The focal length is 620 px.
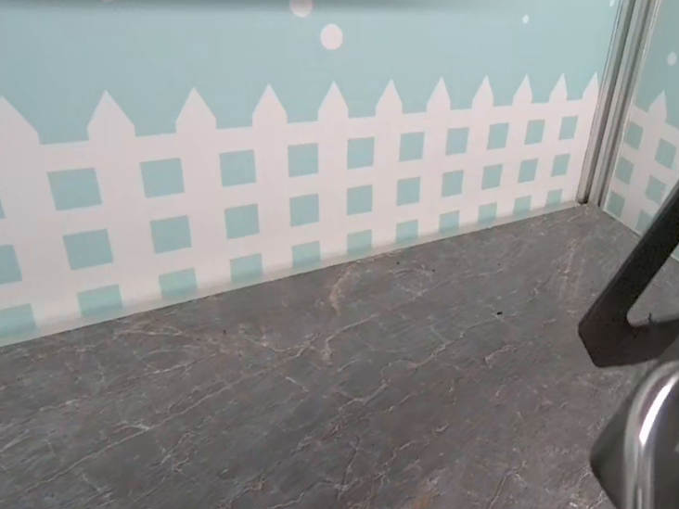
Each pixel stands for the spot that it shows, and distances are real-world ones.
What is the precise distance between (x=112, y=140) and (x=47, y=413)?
0.199 meters

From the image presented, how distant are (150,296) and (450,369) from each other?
280 millimetres

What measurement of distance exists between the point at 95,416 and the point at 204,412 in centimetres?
6.7

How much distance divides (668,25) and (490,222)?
321mm

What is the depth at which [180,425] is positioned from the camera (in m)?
0.492

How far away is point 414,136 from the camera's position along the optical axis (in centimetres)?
69.4

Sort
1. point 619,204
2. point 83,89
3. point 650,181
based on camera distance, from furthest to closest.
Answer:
point 619,204 → point 650,181 → point 83,89

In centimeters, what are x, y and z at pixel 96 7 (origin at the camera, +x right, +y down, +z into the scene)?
(-15.6, -16.1, 53.4)

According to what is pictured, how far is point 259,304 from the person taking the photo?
60.9 cm

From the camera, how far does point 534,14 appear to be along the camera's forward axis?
0.691 m

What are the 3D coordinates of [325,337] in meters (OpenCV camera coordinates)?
(-0.007, 0.068, 0.570)

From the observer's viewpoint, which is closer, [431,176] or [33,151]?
[33,151]

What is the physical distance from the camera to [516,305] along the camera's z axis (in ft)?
2.002

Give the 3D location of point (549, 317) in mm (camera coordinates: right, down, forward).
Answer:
(208, 57, 594)

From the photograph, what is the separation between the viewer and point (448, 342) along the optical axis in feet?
1.847

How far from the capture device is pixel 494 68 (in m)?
0.701

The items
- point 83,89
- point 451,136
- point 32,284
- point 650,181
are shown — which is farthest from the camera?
point 650,181

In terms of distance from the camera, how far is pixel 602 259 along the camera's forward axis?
0.689 m

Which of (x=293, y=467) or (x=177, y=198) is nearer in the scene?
(x=293, y=467)

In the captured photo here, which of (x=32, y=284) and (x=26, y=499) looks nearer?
(x=26, y=499)

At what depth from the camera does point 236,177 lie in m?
0.630

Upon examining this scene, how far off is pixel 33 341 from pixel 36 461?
0.117 m

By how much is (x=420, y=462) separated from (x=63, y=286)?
0.331 m
